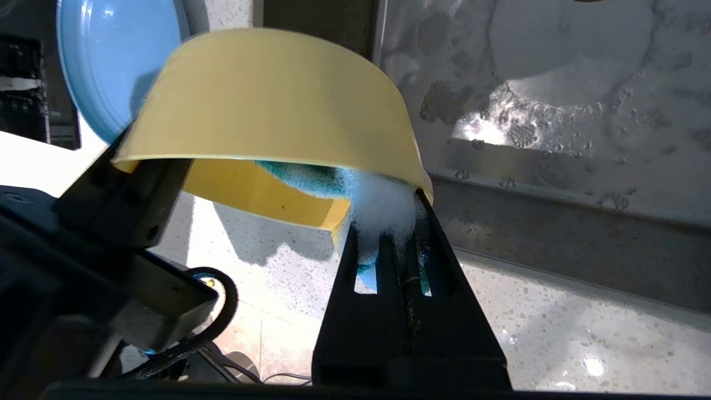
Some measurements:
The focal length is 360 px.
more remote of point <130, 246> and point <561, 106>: Point <561, 106>.
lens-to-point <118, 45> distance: 37.6 cm.
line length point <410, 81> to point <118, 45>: 32.5 cm.
